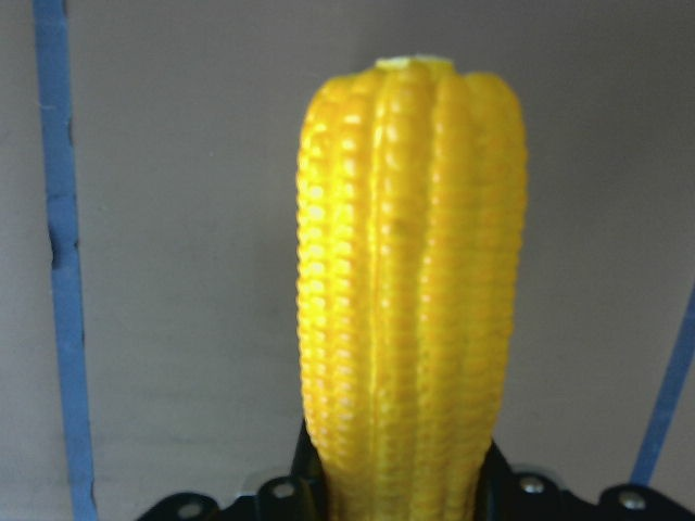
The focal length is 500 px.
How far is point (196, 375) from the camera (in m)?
0.195
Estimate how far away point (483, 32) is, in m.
0.161
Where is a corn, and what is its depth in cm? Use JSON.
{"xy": [411, 176], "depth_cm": 9.4}
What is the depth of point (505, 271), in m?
0.106
